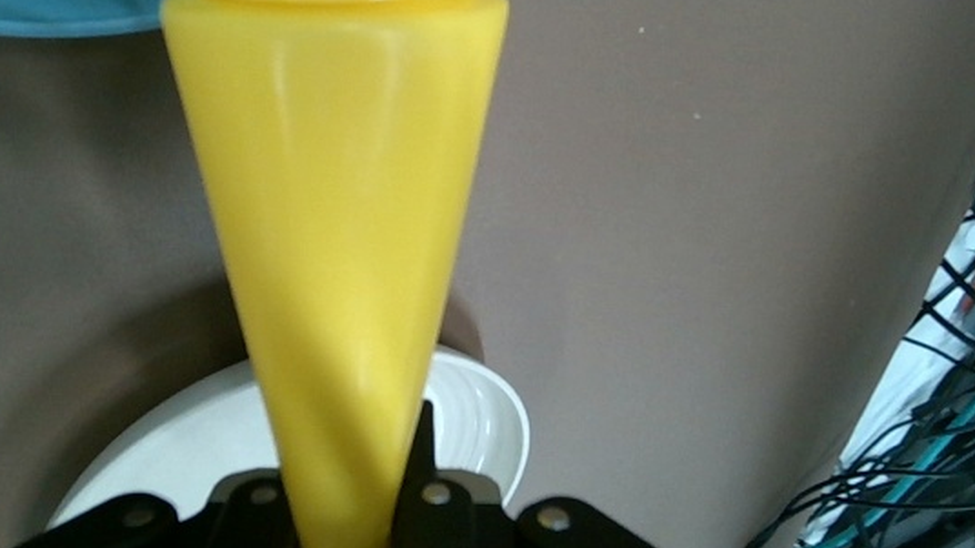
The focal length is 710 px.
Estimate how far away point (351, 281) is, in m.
0.085
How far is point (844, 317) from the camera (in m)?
0.447
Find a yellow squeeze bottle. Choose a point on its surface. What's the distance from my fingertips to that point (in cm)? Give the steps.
Where the fingertips would meet: at (371, 443), depth ≈ 16.4 cm
Yellow squeeze bottle: at (337, 20), depth ≈ 7.4 cm
Forward = object depth − fingertip depth = 7.4 − 16.4 = -9.0 cm
Right of the fingertips ≈ 0.2 cm
Down from the fingertips ≈ -7.7 cm
Distance = √(forward² + right² + down²) = √((-9.0)² + 0.2² + (-7.7)²) = 11.8 cm
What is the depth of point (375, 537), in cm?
10.9
